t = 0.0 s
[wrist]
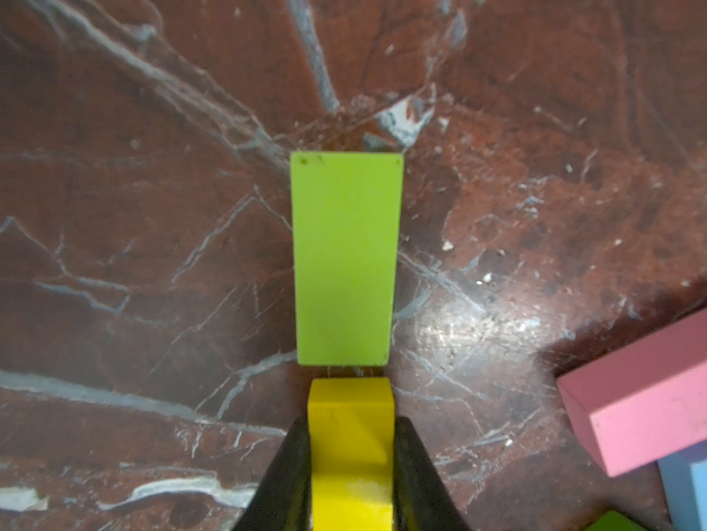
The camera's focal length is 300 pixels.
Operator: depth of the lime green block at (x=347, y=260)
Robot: 2.7 inches.
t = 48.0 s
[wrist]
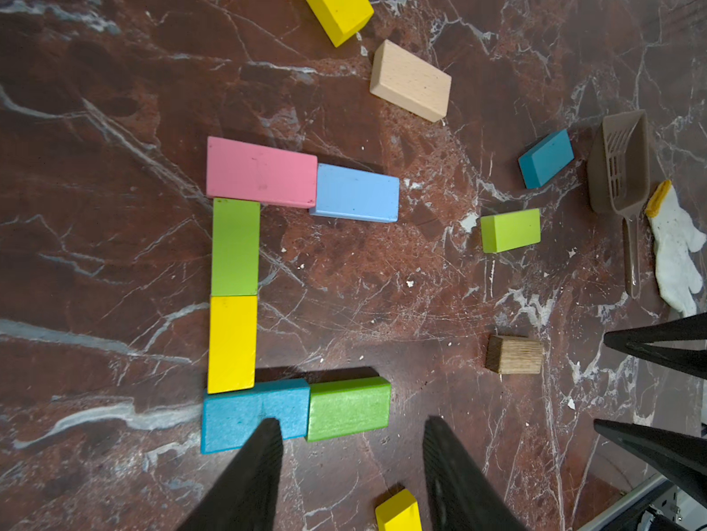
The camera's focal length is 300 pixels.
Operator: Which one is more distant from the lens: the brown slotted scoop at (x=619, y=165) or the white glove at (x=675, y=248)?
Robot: The white glove.
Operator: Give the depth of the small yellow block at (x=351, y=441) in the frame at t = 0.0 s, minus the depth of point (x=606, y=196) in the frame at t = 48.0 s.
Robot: -9.3 inches.
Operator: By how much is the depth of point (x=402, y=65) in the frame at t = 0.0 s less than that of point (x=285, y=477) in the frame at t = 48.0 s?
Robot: 5.1 inches.
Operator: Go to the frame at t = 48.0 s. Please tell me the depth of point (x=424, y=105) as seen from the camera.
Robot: 8.5 inches.
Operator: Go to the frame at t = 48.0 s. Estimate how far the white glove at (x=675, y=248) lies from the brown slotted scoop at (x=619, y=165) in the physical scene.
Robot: 6.7 inches.
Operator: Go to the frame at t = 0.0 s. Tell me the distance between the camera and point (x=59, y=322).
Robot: 3.4 inches.
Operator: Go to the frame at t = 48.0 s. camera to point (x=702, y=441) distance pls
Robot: 6.9 inches.
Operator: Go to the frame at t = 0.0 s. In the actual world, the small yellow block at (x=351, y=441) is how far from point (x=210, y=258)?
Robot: 2.4 inches.
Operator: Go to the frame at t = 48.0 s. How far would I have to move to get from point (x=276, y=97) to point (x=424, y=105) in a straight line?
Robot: 4.2 inches.
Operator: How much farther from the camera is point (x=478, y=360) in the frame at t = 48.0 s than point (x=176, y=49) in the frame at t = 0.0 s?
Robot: 8.0 inches.
